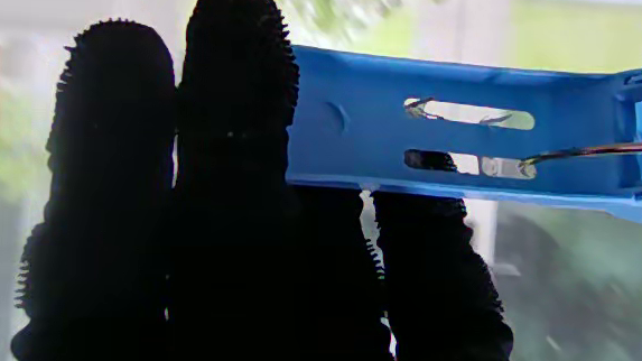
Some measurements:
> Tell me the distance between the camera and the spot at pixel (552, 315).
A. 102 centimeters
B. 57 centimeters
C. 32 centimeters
B
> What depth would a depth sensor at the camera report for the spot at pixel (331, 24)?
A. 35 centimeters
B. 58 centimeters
B
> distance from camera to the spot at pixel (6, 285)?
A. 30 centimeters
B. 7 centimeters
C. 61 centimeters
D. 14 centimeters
C
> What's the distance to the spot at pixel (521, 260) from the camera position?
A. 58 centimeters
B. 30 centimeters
A
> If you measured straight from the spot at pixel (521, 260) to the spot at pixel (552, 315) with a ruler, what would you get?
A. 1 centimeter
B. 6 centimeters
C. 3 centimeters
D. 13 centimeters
B
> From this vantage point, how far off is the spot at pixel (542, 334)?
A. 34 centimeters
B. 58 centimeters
B
